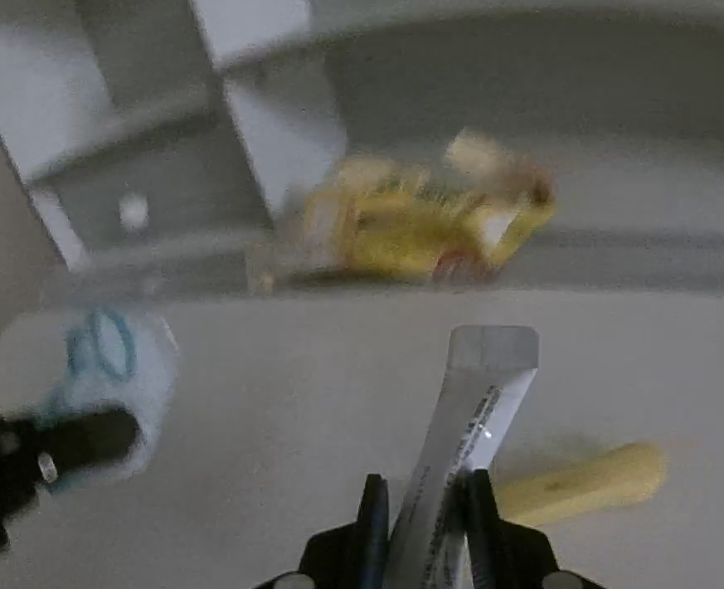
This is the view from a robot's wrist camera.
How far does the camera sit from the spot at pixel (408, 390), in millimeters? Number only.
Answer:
191
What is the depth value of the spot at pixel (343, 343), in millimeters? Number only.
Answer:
223
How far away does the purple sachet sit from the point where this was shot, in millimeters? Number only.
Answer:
No purple sachet visible
